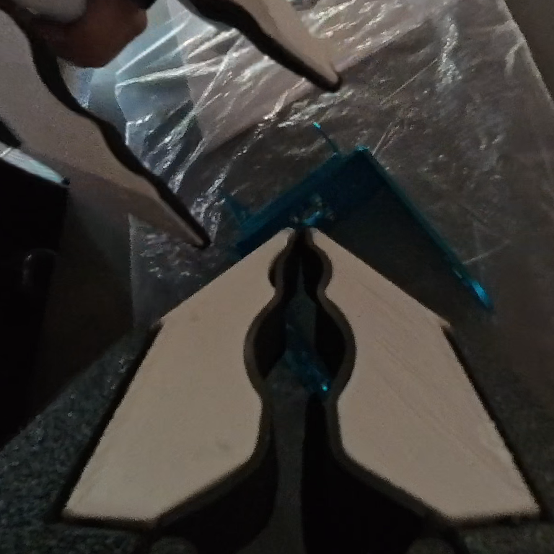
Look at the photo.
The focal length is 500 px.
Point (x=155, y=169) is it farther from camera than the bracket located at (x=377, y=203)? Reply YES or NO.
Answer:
YES
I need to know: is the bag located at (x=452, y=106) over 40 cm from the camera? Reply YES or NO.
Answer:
NO
